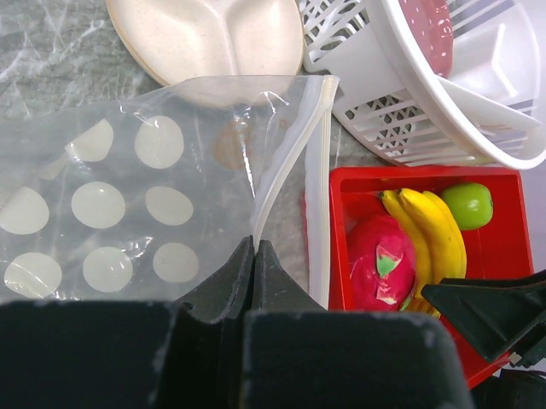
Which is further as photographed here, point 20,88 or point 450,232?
point 450,232

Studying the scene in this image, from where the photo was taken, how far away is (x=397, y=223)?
38.6 cm

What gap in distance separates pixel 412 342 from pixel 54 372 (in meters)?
0.033

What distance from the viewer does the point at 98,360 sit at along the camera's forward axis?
0.098ft

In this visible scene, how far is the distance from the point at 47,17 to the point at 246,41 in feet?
0.617

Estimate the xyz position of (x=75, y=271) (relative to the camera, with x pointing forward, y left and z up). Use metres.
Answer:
(0.277, 0.165, -0.054)

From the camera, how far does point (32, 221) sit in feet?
0.869

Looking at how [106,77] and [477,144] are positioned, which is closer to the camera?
[106,77]

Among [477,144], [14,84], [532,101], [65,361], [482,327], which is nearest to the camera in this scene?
[65,361]

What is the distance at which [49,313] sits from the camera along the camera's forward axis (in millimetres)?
33

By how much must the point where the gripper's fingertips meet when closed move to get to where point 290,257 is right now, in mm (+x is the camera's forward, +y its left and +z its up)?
(243, -28, -42)

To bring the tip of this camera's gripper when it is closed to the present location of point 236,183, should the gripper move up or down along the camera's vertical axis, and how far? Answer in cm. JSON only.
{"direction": "up", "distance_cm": 4.1}

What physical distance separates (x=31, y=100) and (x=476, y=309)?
16.58 inches

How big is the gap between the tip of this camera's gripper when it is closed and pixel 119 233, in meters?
0.199

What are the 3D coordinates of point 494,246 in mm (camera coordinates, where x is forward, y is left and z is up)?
(590, -398, -72)

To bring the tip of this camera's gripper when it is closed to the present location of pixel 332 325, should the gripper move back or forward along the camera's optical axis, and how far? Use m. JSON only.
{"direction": "back", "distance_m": 0.117}

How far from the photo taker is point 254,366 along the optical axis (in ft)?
0.098

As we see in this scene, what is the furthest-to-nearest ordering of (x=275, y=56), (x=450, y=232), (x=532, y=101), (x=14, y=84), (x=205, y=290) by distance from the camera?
1. (x=532, y=101)
2. (x=450, y=232)
3. (x=275, y=56)
4. (x=14, y=84)
5. (x=205, y=290)

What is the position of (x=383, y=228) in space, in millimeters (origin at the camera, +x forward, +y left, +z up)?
(369, -123, -24)

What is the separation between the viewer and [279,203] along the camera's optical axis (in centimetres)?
39.1

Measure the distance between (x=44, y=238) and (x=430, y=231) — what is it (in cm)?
43.2

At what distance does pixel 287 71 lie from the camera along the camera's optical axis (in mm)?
377

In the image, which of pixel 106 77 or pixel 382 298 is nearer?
pixel 106 77

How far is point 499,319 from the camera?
0.284m

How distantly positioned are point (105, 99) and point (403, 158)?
0.368m

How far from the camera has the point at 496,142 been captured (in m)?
0.466
